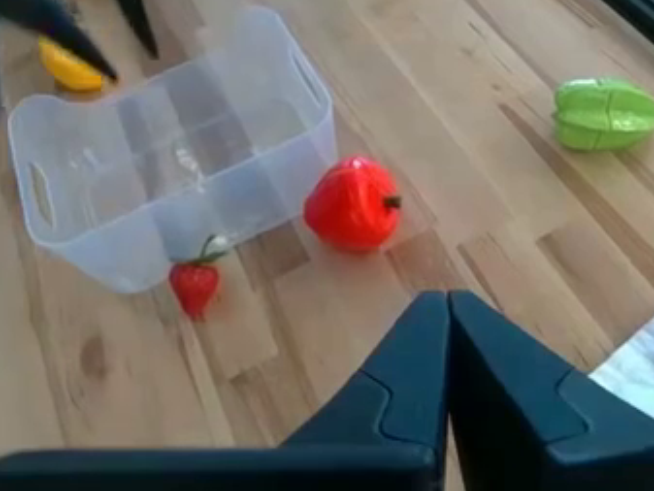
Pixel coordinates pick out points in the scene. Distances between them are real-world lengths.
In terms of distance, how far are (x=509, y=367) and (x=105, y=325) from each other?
40.2cm

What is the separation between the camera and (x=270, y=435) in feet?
1.256

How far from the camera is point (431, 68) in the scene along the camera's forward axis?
19.91 inches

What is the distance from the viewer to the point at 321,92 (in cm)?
41.3

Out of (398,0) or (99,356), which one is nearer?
(99,356)

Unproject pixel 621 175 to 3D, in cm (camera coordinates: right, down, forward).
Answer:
(20.9, -4.9, 42.7)

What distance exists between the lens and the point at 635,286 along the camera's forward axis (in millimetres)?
387

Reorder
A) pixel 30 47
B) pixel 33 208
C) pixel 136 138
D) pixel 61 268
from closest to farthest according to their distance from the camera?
pixel 33 208 → pixel 61 268 → pixel 136 138 → pixel 30 47

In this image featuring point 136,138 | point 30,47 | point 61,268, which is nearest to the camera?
point 61,268

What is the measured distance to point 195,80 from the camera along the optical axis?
1.784ft

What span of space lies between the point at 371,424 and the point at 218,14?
1.911 feet

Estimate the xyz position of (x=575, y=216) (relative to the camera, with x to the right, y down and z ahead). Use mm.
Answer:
(171, -20, 418)

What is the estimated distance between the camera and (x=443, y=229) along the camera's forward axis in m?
0.429

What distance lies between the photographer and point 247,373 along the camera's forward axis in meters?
0.404

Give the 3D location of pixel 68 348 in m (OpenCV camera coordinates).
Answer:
(-0.167, 0.066, 0.434)

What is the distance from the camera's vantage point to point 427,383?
2.85 inches

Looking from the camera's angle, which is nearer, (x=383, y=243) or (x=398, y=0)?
(x=383, y=243)

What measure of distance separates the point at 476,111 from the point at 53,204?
1.012 feet

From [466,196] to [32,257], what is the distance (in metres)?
0.315

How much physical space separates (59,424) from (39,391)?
2.8cm

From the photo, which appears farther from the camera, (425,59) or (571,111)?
(425,59)

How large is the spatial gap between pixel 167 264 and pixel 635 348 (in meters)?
0.304

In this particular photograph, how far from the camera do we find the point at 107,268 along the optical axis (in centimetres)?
42.4
